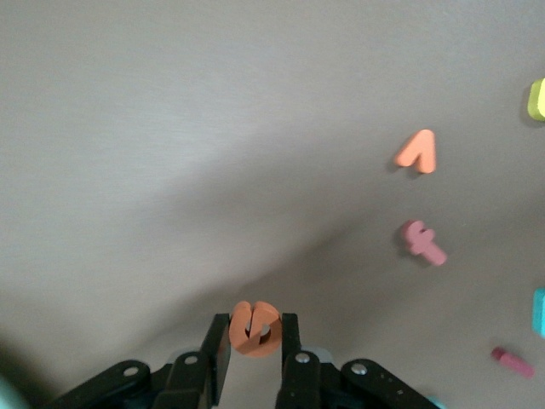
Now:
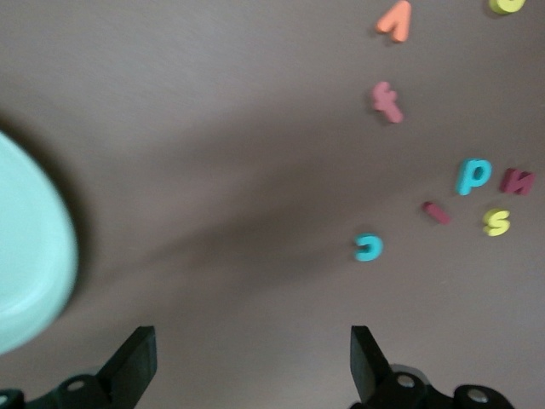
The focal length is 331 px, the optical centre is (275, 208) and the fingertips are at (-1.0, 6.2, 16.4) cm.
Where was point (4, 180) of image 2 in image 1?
out of view
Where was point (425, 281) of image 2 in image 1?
out of view
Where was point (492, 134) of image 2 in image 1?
out of view
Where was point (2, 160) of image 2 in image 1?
out of view
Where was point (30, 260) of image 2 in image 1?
out of view
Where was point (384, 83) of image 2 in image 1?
[417, 222]
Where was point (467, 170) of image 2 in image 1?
[544, 307]
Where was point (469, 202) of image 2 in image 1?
out of view
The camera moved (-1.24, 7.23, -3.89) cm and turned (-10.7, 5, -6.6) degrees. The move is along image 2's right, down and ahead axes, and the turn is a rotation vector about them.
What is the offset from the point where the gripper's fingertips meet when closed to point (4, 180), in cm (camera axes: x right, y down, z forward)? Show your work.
In image 1: out of view, so can't triangulate
Depth ~ 22.2 cm
Right of the camera ~ -18.4 cm
Down from the camera ~ -1.9 cm
From the fingertips = (right, down, depth) - fingertips = (-18.4, -1.9, 22.2) - (-1.0, 6.2, 16.4) = (-17.4, -8.1, 5.8) cm
Is that point where the fingertips would close? no
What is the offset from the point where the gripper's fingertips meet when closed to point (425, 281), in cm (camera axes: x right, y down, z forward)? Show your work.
In image 1: out of view, so can't triangulate
Depth ~ 31.7 cm
Right of the camera ~ 14.5 cm
Down from the camera ~ 7.1 cm
From the fingertips = (right, down, depth) - fingertips = (14.5, 7.1, 31.7) - (-1.0, 6.2, 16.4) = (15.5, 0.9, 15.3) cm
Is that point where the fingertips would close? no
